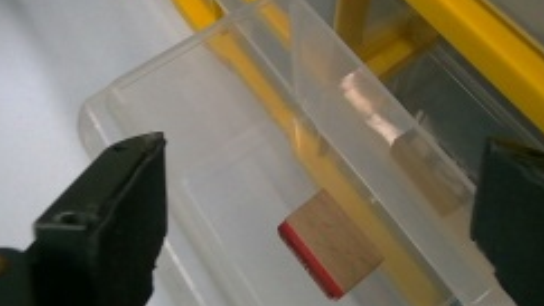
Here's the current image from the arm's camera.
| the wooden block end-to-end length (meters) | 0.034 |
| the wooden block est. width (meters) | 0.024 |
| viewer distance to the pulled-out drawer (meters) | 0.324 |
